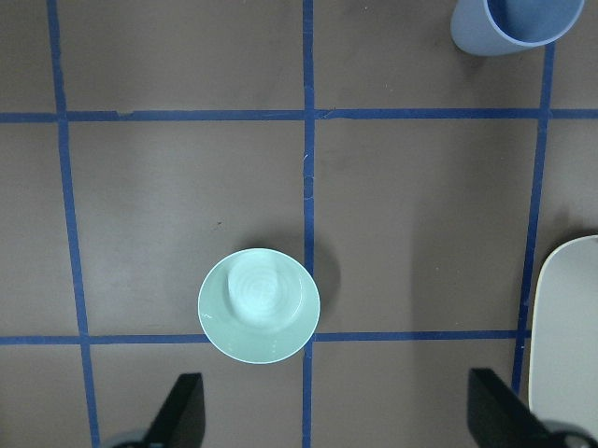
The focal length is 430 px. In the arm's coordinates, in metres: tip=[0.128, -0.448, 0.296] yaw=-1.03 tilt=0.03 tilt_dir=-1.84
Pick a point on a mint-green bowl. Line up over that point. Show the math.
Mint-green bowl: at (258, 302)
Where the gripper would land: (308, 242)
Gap right in the picture ≈ -0.056 m
Gap up in the picture ≈ -0.067 m
Picture right, in the arm's axes = (cos(yaw), sin(yaw)) = (cos(-1.03), sin(-1.03)) = (0.515, -0.857)
Picture up, in the arm's axes = (-sin(yaw), cos(yaw)) = (0.857, 0.515)
Move = gap right · picture right + gap up · picture up = -0.056 · (0.515, -0.857) + (-0.067) · (0.857, 0.515) = (-0.086, 0.013) m
New position = tip + move = (0.128, -0.448) + (-0.086, 0.013) = (0.042, -0.435) m
Length of the move = √((-0.086)² + 0.013²) = 0.087 m
Lined up before moving (within 0.02 m)? 0.087 ≥ 0.02, so no
